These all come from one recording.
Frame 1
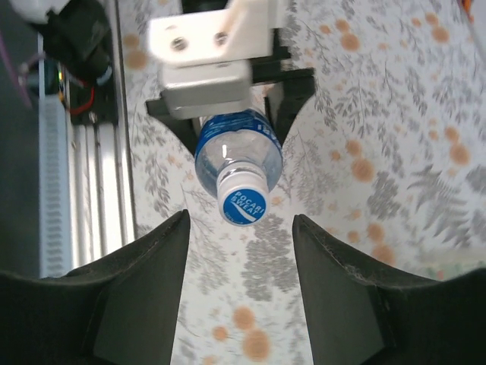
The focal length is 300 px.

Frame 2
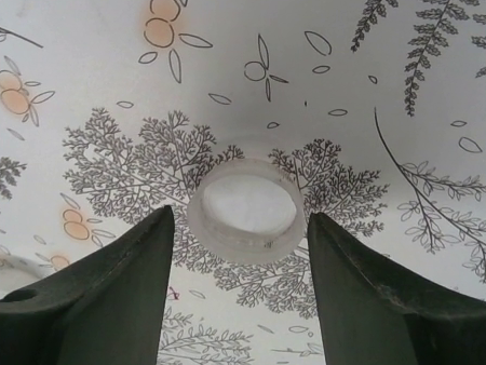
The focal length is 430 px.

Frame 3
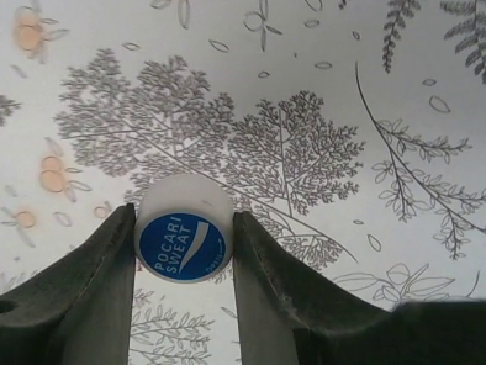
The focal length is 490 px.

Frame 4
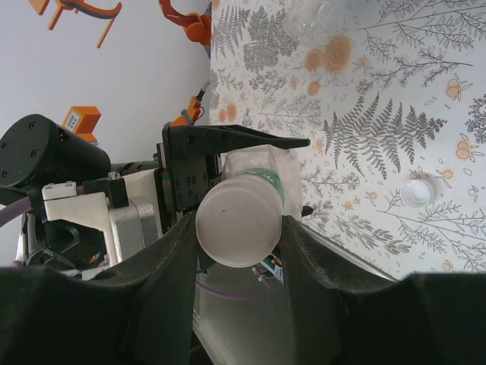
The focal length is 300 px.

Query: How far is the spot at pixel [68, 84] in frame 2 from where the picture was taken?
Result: 5.6 inches.
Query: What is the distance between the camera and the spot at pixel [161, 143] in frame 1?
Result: 19.1 inches.
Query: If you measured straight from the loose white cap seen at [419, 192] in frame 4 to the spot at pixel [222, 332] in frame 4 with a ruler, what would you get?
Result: 26.5 inches.
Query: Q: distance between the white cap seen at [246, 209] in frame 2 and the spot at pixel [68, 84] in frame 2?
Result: 3.0 inches.
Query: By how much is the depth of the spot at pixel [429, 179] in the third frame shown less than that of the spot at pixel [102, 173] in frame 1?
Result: 10.6 inches.
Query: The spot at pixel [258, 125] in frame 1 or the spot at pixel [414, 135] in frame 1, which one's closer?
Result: The spot at pixel [258, 125] in frame 1.
